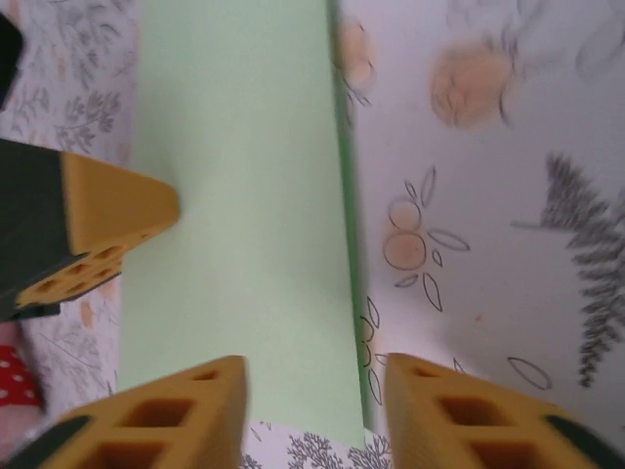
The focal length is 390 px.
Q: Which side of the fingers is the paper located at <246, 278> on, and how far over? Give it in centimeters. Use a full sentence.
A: Measured sideways from the fingers, the position of the paper located at <246, 278> is 2.6 cm left.
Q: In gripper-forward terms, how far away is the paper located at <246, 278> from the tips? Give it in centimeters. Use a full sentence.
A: Looking down the gripper's axis, the fingertips are behind the paper located at <246, 278> by 5.3 cm.
